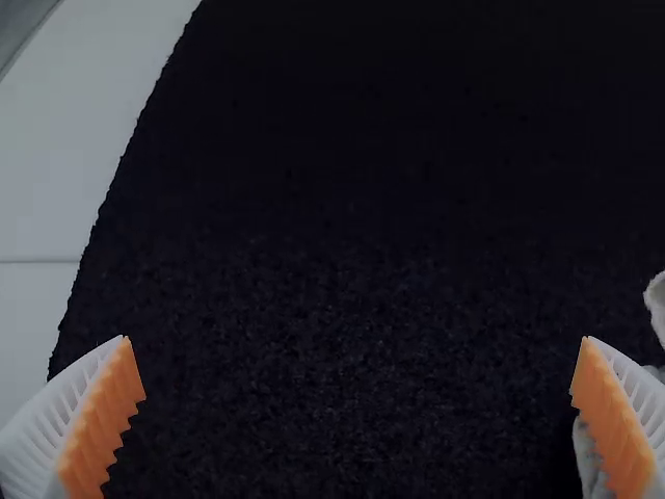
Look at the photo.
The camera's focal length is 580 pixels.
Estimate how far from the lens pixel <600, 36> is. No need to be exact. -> Close to 0.39 metres.
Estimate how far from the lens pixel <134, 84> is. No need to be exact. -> Close to 0.38 metres.
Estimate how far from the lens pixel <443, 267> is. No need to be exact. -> Close to 0.26 metres.
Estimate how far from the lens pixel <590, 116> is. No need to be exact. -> Close to 0.33 metres.
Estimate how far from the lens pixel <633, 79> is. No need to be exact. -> Close to 0.36 metres.
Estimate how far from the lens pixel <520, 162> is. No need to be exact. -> Close to 0.30 metres.
